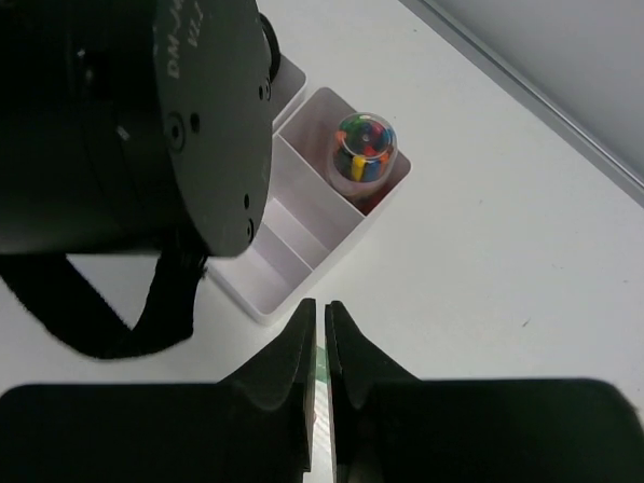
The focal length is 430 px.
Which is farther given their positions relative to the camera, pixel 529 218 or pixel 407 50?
pixel 407 50

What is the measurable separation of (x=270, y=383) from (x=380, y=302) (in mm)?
338

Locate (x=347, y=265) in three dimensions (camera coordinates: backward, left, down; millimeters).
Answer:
(-414, -25, 24)

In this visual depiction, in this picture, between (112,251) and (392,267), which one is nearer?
(112,251)

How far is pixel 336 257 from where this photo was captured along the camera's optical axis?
0.354m

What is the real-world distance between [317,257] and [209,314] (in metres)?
0.112

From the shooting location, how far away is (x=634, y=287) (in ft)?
1.468

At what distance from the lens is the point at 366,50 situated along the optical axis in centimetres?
50.2

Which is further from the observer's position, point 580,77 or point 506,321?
point 580,77

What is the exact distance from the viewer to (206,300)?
386mm

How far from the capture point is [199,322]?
0.380 metres

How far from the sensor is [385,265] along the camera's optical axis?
41.9 cm

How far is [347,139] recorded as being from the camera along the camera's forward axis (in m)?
0.280

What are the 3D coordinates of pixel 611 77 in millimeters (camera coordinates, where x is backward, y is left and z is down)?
(-482, -334, -190)

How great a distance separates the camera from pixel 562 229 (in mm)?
458

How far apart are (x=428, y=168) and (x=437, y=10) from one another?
25.0 cm

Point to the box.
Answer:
(300, 258)

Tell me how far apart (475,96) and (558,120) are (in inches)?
4.62
